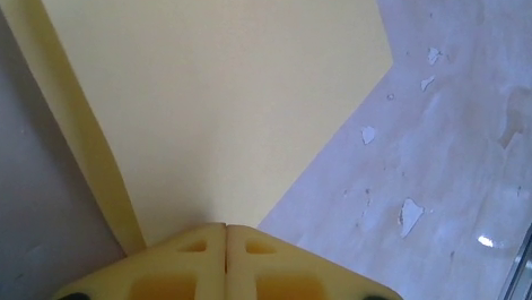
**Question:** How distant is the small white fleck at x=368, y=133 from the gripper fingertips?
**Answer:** 6 cm.

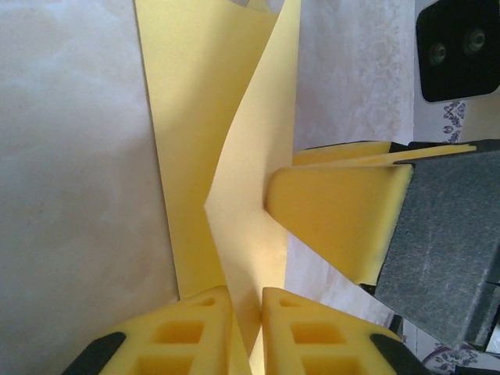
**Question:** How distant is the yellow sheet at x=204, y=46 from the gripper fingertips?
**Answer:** 9 cm.

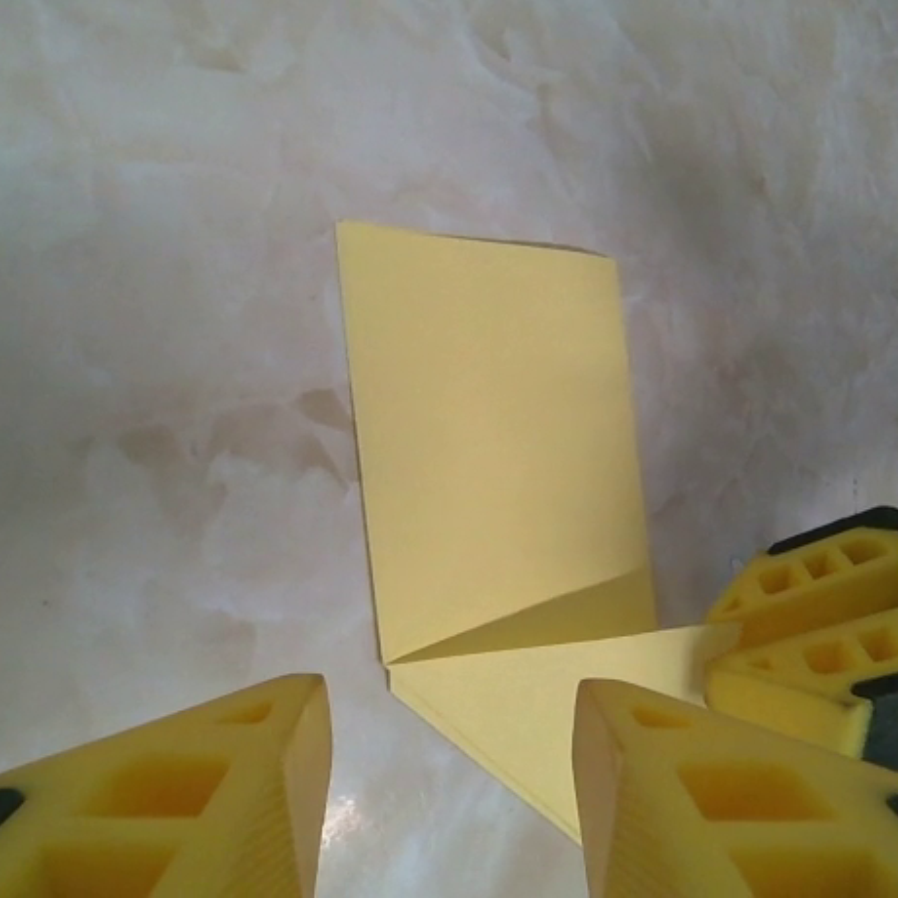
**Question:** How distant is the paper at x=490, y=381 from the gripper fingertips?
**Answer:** 11 cm.

